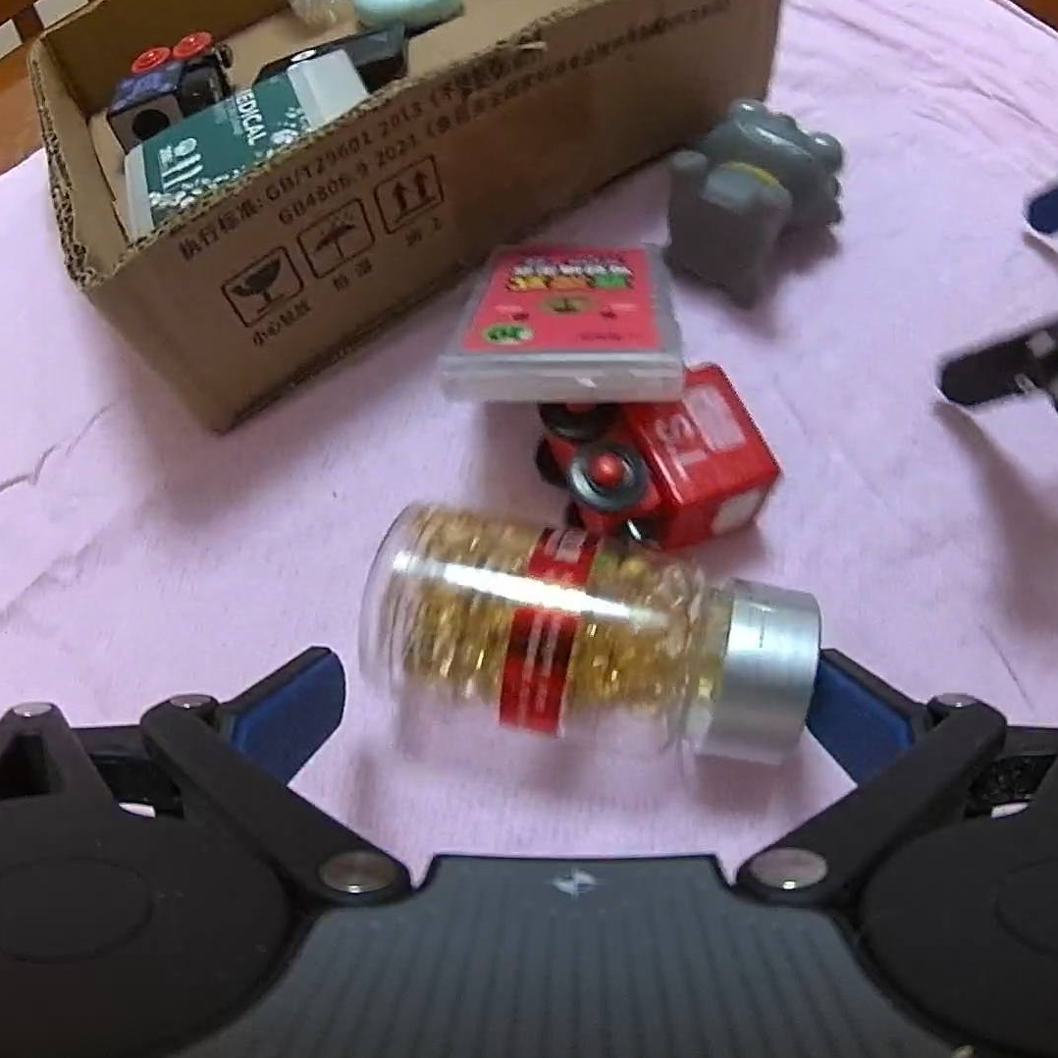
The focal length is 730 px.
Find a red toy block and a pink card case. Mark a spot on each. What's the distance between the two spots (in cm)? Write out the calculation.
Red toy block: pixel (681, 455), depth ~ 17.1 cm
Pink card case: pixel (567, 325), depth ~ 17.0 cm
Offset across the image ~ 4.1 cm
Depth offset = 17.1 - 17.0 = 0.1 cm
Distance = sqrt(offset across the image**2 + depth offset**2) = sqrt(4.1**2 + 0.1**2) = 4.1 cm
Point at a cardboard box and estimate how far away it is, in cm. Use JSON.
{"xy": [485, 147], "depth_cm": 19.4}
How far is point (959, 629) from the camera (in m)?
0.18
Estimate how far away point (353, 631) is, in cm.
18.2
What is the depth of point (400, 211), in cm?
19.3
